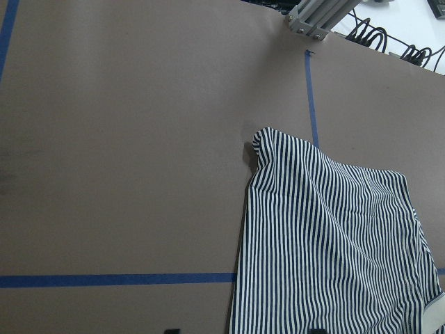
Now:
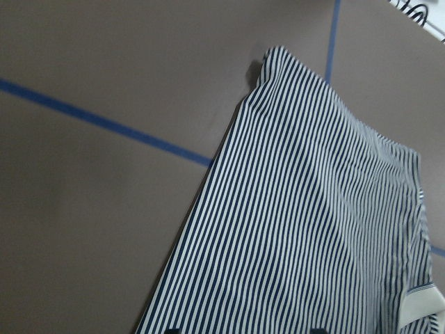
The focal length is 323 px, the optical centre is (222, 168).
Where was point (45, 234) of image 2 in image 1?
out of view
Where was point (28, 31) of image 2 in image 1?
[52, 228]
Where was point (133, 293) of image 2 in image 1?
out of view
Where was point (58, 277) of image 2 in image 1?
out of view
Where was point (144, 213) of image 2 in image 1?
out of view
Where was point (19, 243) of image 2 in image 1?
out of view
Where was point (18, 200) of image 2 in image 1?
out of view
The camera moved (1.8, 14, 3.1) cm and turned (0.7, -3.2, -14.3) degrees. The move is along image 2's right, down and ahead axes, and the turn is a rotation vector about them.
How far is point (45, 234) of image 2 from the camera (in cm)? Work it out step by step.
In image 1: out of view, so can't triangulate
Estimated depth ~ 25.5 cm
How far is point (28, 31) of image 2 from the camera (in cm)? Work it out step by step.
In image 1: (52, 228)
Lens distortion: small
Corrected for the turn = (52, 228) rotated by (-0.7, 3.2, 14.3) degrees = (64, 190)
Disparity in y = 190 - 31 = 159 px
Pixels from centre = 190 - 168 = 22 px
Depth = (focal length * move down - pixels from centre * move ahead) / disparity = (323 * 14 - 22 * 3.1) / 159 = (4522 - 68.2) / 159 = 4453.8 / 159 = 28.0 cm
